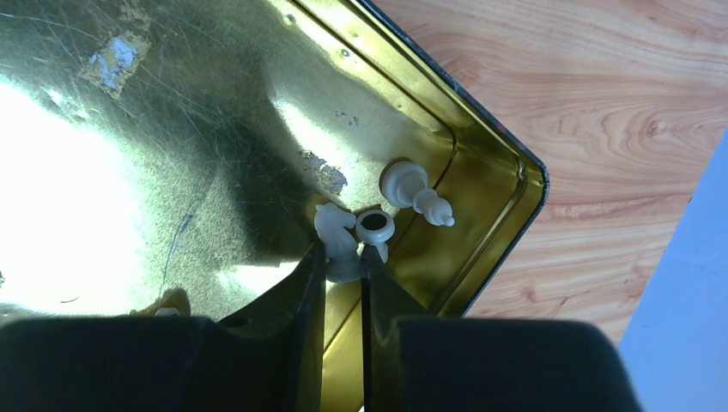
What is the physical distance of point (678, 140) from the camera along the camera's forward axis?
238 millimetres

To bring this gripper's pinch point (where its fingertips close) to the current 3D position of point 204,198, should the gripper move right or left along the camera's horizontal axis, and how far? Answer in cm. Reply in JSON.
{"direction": "left", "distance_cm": 4.8}

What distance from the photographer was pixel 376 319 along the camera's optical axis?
73 mm

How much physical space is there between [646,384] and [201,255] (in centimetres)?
44.6

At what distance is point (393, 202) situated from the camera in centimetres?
15.3

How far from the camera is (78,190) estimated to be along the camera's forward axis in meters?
0.11

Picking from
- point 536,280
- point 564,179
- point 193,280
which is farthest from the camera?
point 536,280

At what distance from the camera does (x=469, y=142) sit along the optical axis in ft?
0.50

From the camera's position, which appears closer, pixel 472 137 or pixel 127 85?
pixel 127 85

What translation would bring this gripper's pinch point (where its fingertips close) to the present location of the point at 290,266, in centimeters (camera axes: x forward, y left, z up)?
(0.4, 2.3, -0.6)

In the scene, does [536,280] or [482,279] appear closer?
[482,279]

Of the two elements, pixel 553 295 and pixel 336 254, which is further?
pixel 553 295

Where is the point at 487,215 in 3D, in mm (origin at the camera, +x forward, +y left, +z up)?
(136, -47, -4)

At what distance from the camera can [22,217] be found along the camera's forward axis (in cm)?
10.9

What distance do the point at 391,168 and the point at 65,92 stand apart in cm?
10.8

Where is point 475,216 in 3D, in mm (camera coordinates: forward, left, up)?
(141, -44, -5)

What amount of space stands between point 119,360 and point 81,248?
0.369 ft

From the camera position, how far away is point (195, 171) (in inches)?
4.86

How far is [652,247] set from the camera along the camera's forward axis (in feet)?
0.91

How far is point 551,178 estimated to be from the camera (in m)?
0.20

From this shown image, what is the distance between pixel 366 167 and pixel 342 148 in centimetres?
1.4

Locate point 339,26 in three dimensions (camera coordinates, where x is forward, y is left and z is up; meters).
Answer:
(0.122, 0.007, 0.059)

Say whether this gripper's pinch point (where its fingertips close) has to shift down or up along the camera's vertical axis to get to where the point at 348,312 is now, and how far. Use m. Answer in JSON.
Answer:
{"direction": "down", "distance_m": 0.028}

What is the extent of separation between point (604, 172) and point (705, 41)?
0.295ft

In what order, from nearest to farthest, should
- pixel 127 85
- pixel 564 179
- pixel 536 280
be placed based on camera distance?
1. pixel 127 85
2. pixel 564 179
3. pixel 536 280

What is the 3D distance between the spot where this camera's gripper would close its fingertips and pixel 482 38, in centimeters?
10.4
